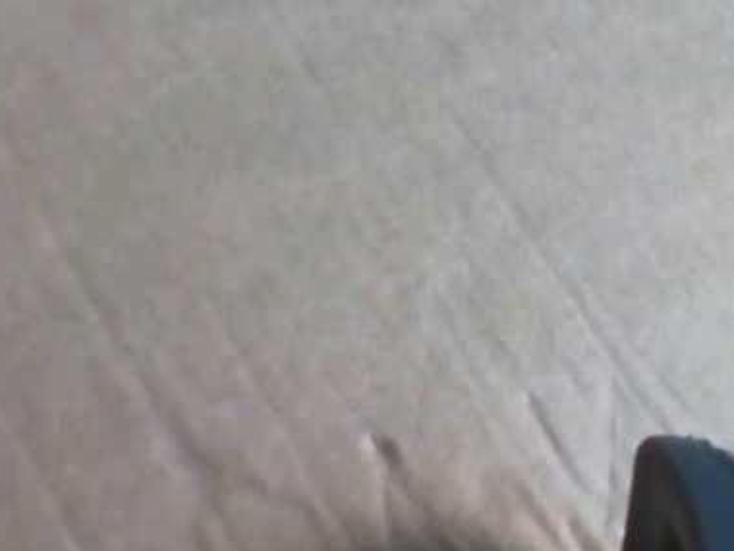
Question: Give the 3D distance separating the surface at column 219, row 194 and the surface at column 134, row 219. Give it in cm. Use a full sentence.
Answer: The surface at column 134, row 219 lies at a distance from the surface at column 219, row 194 of about 1.1 cm.

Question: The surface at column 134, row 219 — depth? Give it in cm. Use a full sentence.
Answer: The camera is separated from the surface at column 134, row 219 by 12.1 cm.

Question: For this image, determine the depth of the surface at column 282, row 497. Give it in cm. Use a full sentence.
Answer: In camera coordinates, the surface at column 282, row 497 has a depth of 11.3 cm.

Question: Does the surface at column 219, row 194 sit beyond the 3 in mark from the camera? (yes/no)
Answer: Yes

